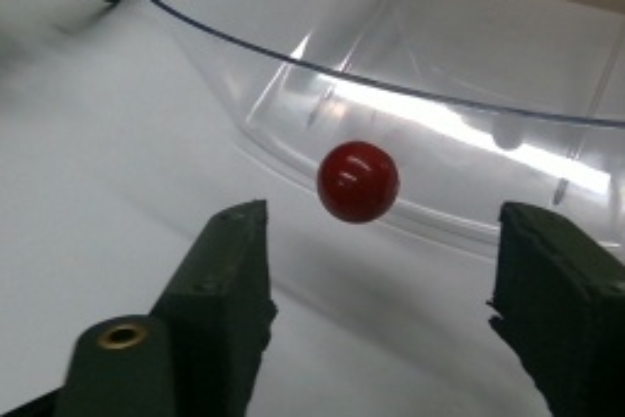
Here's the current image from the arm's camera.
<question>I'm curious how wide the knob is.</question>
<answer>1.7 cm.</answer>
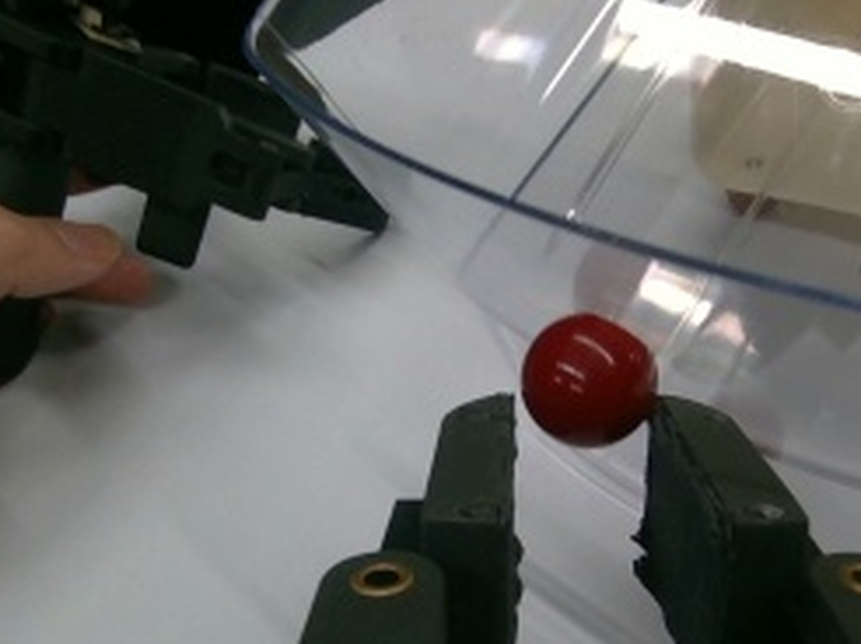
<question>I'm curious how wide the red knob is.
A) 1.9 cm B) 4.1 cm</question>
<answer>A</answer>
